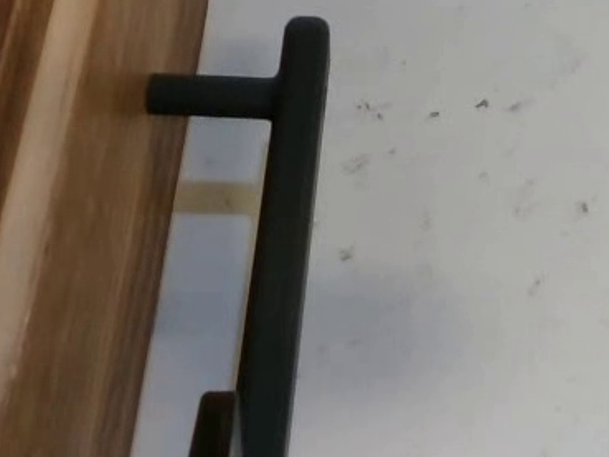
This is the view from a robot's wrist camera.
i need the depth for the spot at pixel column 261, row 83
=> 31.6cm
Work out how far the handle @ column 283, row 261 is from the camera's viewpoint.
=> 28.8cm
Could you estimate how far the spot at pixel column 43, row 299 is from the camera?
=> 23.1cm
